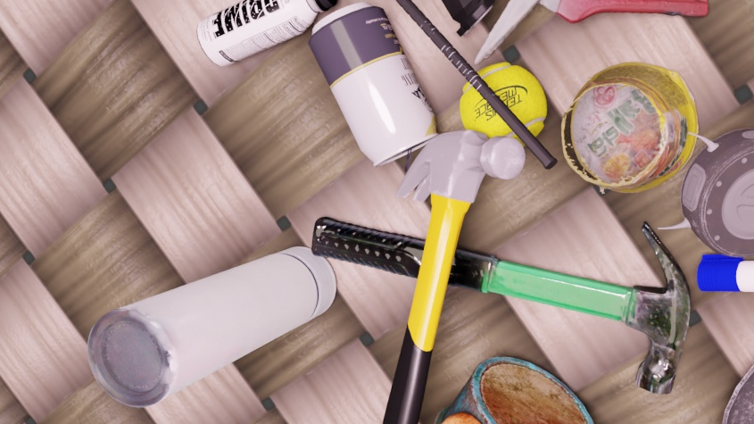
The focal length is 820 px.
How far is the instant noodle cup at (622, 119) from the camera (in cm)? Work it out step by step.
Opposite edges: (561, 127), (698, 127)
Physical size across the view ≈ 9.7 cm
Size in the image = 698 - 561 = 137 px
Depth = focal length * physical size / size in the image = 820 * 9.7 / 137 = 58.1 cm
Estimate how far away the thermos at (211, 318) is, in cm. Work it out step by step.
Opposite edges: (94, 379), (328, 261)
Physical size across the view ≈ 19.8 cm
Size in the image = sqrt((328 - 94)^2 + (379 - 261)^2) = 262 px
Depth = focal length * physical size / size in the image = 820 * 19.8 / 262 = 62.0 cm
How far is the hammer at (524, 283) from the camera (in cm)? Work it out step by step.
Opposite edges: (317, 218), (677, 368)
Physical size across the view ≈ 31.9 cm
Size in the image = sqrt((677 - 317)^2 + (368 - 218)^2) = 390 px
Depth = focal length * physical size / size in the image = 820 * 31.9 / 390 = 67.1 cm
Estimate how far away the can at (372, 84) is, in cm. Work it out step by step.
Opposite edges: (338, 9), (409, 154)
Physical size across the view ≈ 12.6 cm
Size in the image = sqrt((409 - 338)^2 + (154 - 9)^2) = 161 px
Depth = focal length * physical size / size in the image = 820 * 12.6 / 161 = 64.2 cm
